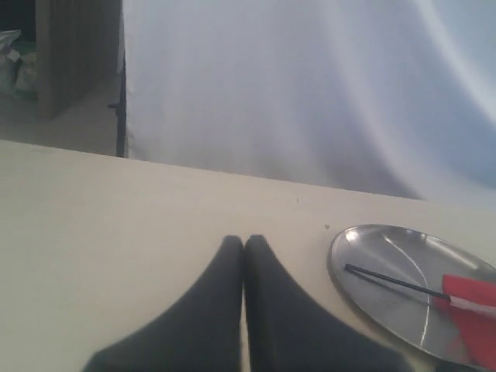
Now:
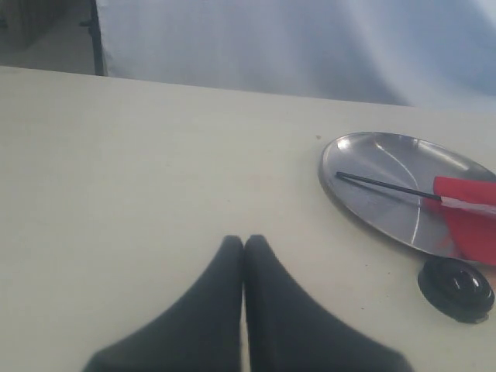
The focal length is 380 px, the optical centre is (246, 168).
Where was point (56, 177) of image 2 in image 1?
[74, 256]
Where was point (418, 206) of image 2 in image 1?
[427, 305]
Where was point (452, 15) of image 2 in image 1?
[454, 115]
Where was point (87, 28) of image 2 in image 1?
[114, 109]
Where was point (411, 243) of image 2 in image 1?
[420, 345]
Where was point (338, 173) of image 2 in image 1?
[347, 266]
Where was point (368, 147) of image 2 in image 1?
[377, 240]
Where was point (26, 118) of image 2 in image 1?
[52, 195]
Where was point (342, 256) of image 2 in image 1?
hidden
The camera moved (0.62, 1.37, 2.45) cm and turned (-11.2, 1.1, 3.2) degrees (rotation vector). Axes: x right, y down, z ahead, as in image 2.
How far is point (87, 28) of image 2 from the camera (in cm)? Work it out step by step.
In image 1: (114, 109)
Lens distortion: small
Corrected for the turn = (114, 109) rotated by (11.2, -1.1, -3.2) degrees = (93, 37)
Disparity in y = 37 - 28 = 9 px, too small to triangulate
Depth by eye ≈ 102.0 cm
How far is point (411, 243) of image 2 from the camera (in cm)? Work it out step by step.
In image 1: (420, 345)
Lens distortion: small
Corrected for the turn = (420, 345) rotated by (11.2, -1.1, -3.2) degrees = (407, 251)
Disparity in y = 251 - 243 = 8 px, too small to triangulate
Depth by eye ≈ 41.3 cm
